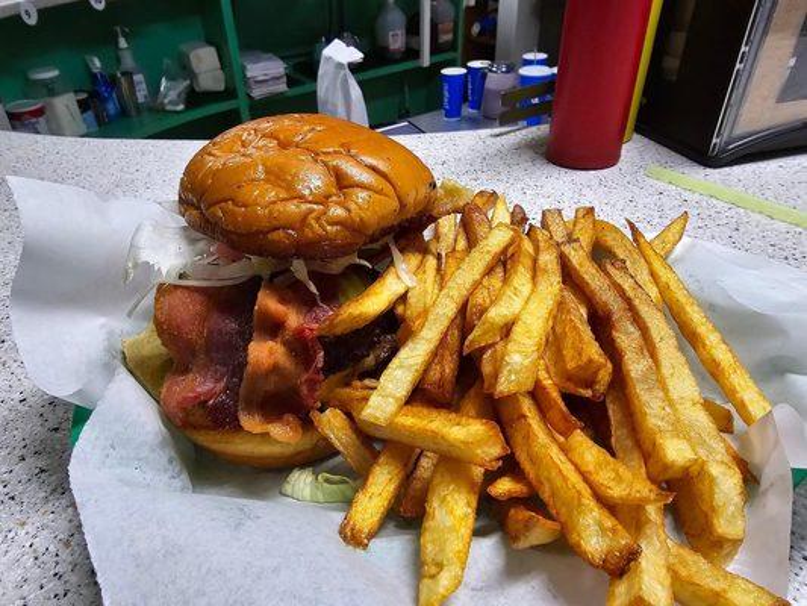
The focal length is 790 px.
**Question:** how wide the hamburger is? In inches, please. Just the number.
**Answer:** 4.1

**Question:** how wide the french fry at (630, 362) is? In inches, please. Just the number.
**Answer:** 0.5

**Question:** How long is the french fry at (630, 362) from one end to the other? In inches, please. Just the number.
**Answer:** 4.3

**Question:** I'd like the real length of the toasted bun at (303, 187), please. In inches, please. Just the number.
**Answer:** 4.2

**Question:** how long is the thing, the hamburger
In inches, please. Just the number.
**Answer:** 5.9

